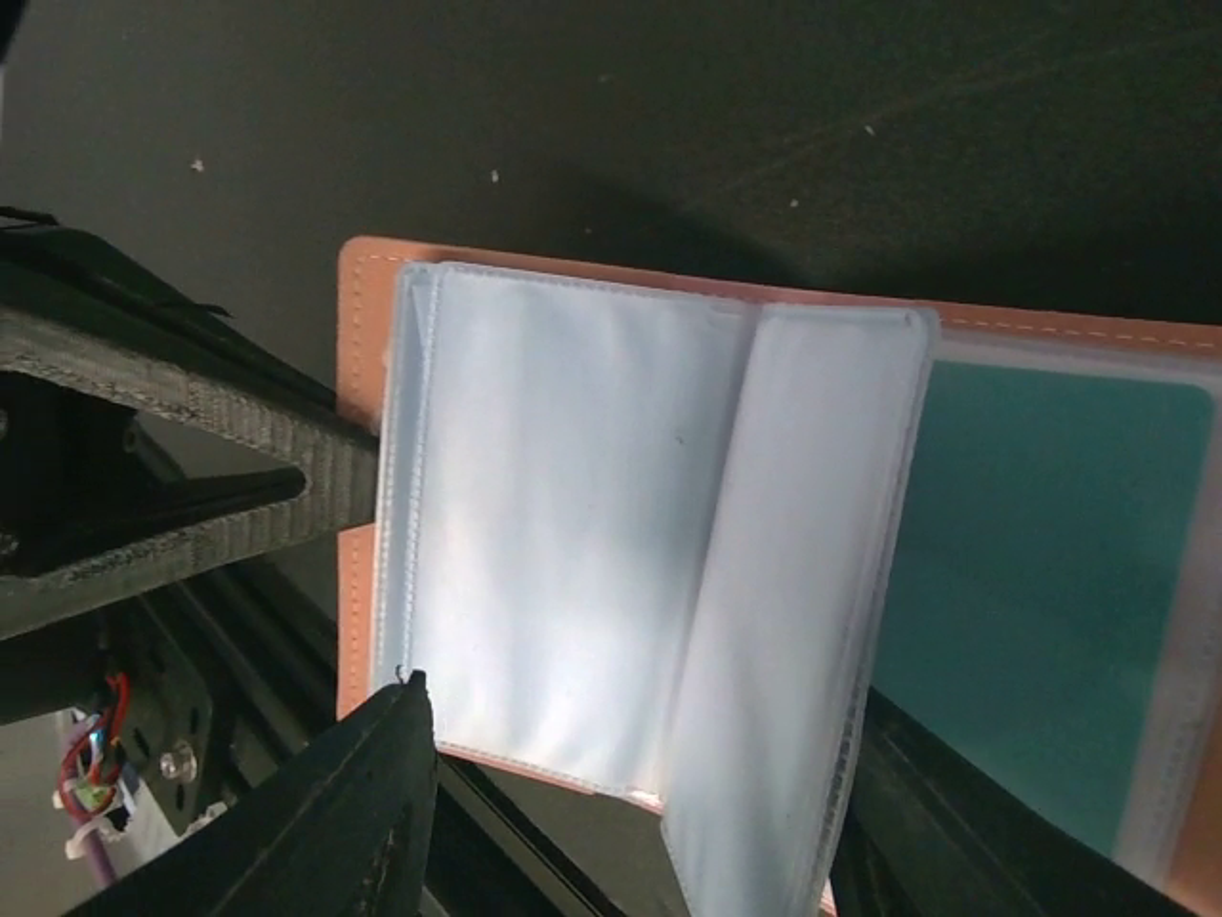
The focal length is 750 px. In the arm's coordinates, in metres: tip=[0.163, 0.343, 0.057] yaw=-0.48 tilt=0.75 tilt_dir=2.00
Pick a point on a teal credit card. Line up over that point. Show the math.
Teal credit card: pixel (1054, 482)
Spot straight below the gripper: (779, 642)
Gap right in the picture ≈ 0.043 m
Gap up in the picture ≈ 0.030 m
Picture right, in the arm's axes = (cos(yaw), sin(yaw)) = (cos(-0.48), sin(-0.48)) = (0.887, -0.462)
Picture up, in the arm's axes = (-sin(yaw), cos(yaw)) = (0.462, 0.887)
Move = gap right × picture right + gap up × picture up = 0.043 × (0.887, -0.462) + 0.030 × (0.462, 0.887) = (0.052, 0.007) m
Goal = tip + move = (0.163, 0.343) + (0.052, 0.007) = (0.215, 0.350) m
Length of the move = √(0.052² + 0.007²) = 0.052 m
Lined up to begin with (within 0.02 m)? 0.052 ≥ 0.02, so no
